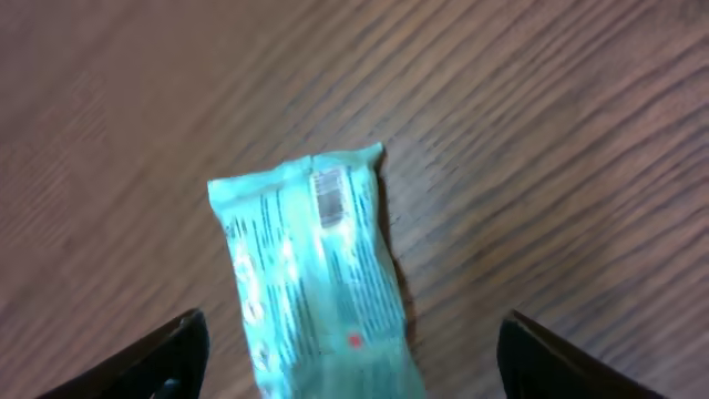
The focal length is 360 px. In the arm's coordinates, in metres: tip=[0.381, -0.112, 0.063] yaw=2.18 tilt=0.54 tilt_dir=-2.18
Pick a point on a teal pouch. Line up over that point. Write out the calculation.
Teal pouch: at (316, 282)
Spot straight below the gripper: (379, 291)
Error right in the picture ≈ -0.026 m
Error up in the picture ≈ 0.003 m
Picture right, in the arm's axes = (cos(yaw), sin(yaw)) = (cos(2.18), sin(2.18)) = (-0.572, 0.820)
Picture up, in the arm's axes = (-sin(yaw), cos(yaw)) = (-0.820, -0.572)
Move = error right · picture right + error up · picture up = -0.026 · (-0.572, 0.820) + 0.003 · (-0.820, -0.572) = (0.012, -0.023) m
Target = tip + move = (0.381, -0.112) + (0.012, -0.023) = (0.393, -0.135) m
Distance to move = √(0.012² + (-0.023)²) = 0.026 m
Lined up before moving (within 0.02 m)? 0.026 ≥ 0.02, so no
